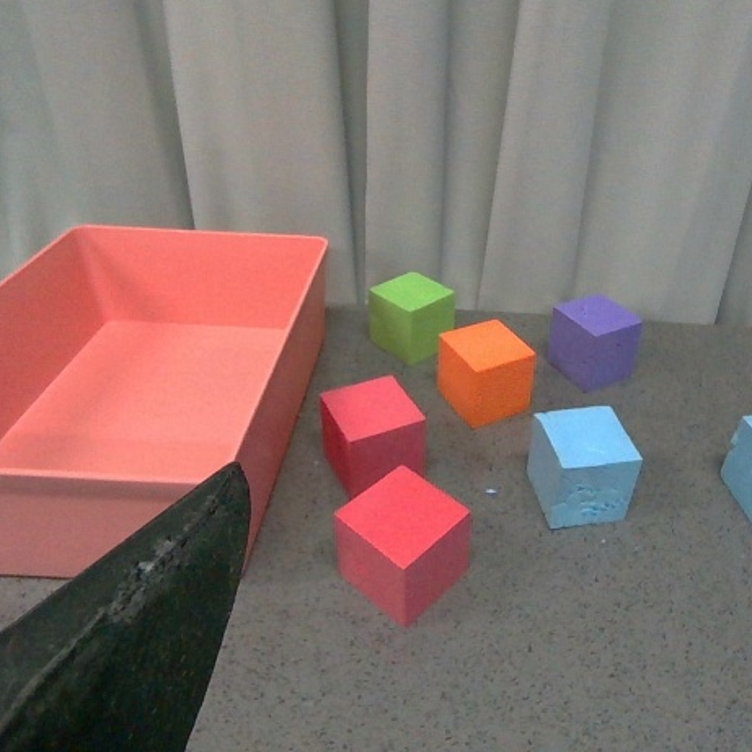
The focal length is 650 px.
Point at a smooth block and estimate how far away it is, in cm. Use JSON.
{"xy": [403, 532], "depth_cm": 37.8}
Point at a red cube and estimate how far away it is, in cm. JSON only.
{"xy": [376, 429], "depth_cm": 45.2}
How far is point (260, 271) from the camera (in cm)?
62.9
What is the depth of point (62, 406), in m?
0.547
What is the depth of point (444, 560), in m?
0.392
